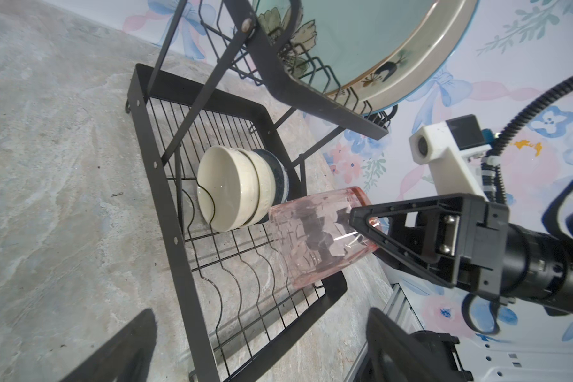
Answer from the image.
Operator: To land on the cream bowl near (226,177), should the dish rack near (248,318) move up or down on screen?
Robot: Up.
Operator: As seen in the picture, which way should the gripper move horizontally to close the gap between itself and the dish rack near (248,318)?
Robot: Left.
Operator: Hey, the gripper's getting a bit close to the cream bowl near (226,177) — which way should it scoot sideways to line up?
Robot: Left.
